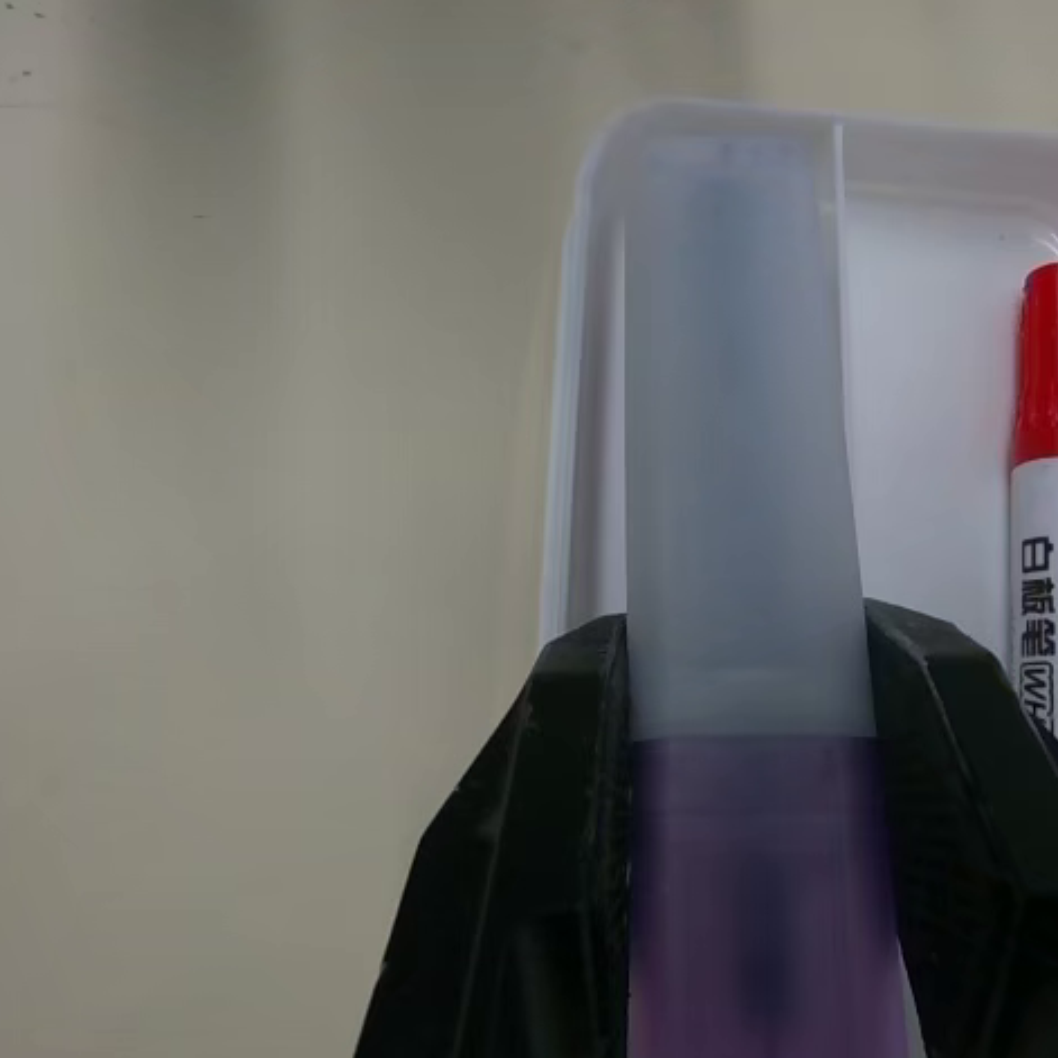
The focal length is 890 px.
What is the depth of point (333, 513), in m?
0.128
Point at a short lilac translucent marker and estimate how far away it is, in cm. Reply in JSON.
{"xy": [767, 976], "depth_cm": 7.9}
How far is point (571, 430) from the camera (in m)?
0.133
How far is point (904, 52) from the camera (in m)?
0.161
